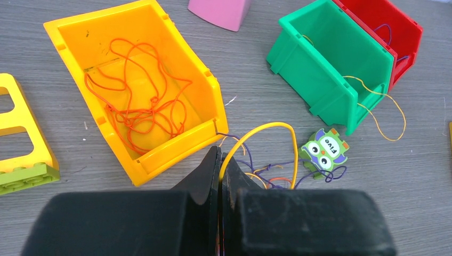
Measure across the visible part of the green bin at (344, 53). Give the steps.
Physical span ≈ 13.6 cm
Opposite edges: (299, 94), (360, 27)
Span in pixels = sqrt((360 - 299)^2 + (94 - 27)^2) = 91 px
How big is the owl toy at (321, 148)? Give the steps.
Physical span ≈ 5.2 cm
Opposite edges: (310, 136), (336, 166)
Span in pixels = sqrt((336 - 310)^2 + (166 - 136)^2) = 40 px
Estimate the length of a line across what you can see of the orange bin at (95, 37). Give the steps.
Physical span ≈ 11.8 cm
Opposite edges: (88, 107), (189, 47)
Span in pixels = sqrt((189 - 88)^2 + (107 - 47)^2) = 117 px
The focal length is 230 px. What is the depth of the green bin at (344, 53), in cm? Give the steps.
Distance from the camera = focal length * physical span / span in pixels = 230 * 13.6 / 91 = 34.4 cm
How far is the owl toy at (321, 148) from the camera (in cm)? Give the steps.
Distance from the camera = focal length * physical span / span in pixels = 230 * 5.2 / 40 = 29.9 cm
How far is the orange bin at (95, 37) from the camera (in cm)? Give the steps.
Distance from the camera = focal length * physical span / span in pixels = 230 * 11.8 / 117 = 23.2 cm
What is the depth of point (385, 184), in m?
0.34
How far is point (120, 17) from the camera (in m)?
0.26
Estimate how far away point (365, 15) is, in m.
0.44
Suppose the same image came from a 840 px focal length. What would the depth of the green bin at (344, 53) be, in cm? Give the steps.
Distance from the camera = focal length * physical span / span in pixels = 840 * 13.6 / 91 = 125.5 cm
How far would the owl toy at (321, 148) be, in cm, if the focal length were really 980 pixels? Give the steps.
Distance from the camera = focal length * physical span / span in pixels = 980 * 5.2 / 40 = 127.4 cm
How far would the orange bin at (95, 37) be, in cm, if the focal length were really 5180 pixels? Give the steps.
Distance from the camera = focal length * physical span / span in pixels = 5180 * 11.8 / 117 = 522.4 cm
